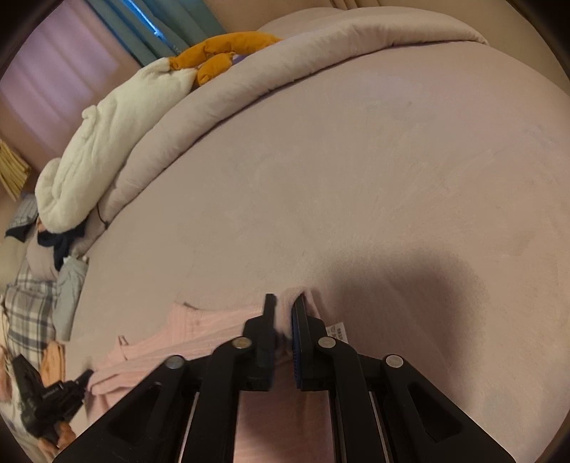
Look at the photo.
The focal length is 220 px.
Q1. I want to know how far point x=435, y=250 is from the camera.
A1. Roughly 91 mm

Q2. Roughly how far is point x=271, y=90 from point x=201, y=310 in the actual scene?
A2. Roughly 307 mm

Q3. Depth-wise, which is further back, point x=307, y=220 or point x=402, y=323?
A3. Point x=307, y=220

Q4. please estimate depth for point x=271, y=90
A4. Roughly 270 mm

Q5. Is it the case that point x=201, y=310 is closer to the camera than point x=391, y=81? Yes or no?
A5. Yes

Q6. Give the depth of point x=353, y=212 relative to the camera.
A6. Roughly 123 mm

